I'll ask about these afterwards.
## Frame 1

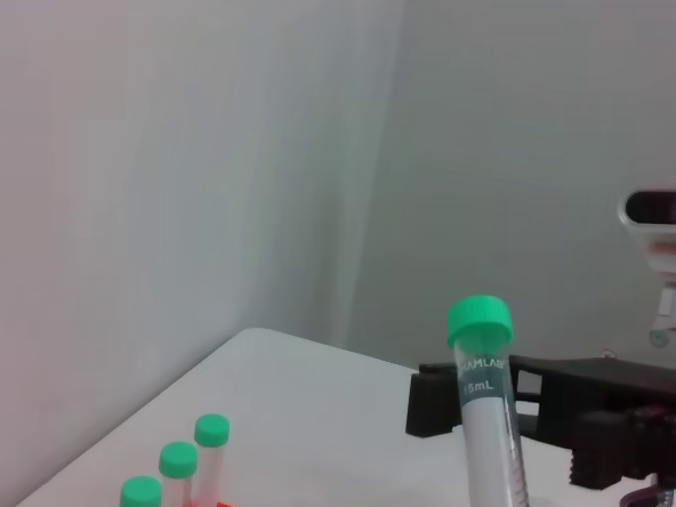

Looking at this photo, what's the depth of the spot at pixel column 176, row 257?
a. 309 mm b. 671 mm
b
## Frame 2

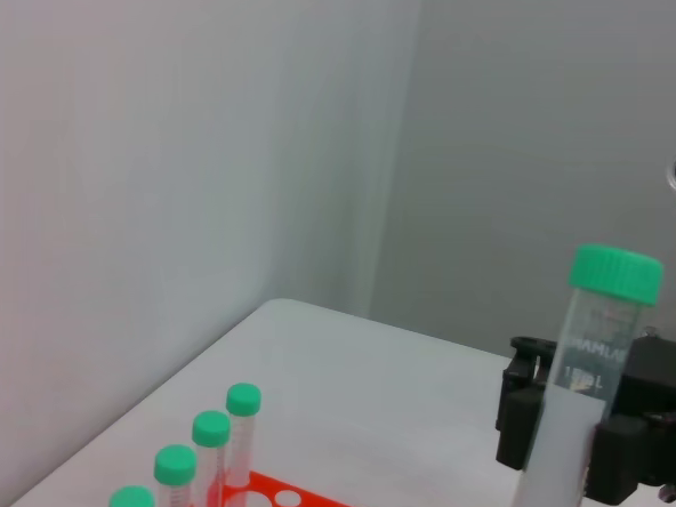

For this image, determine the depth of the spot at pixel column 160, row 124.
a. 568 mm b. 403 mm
a
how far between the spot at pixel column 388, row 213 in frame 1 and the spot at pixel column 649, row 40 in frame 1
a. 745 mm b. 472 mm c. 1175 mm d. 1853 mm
b
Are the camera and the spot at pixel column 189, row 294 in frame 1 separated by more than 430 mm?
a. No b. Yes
b
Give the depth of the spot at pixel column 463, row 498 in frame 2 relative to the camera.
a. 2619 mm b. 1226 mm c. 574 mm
c
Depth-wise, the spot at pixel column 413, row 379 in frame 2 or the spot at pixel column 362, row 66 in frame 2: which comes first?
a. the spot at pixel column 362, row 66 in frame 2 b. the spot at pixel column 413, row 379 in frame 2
b
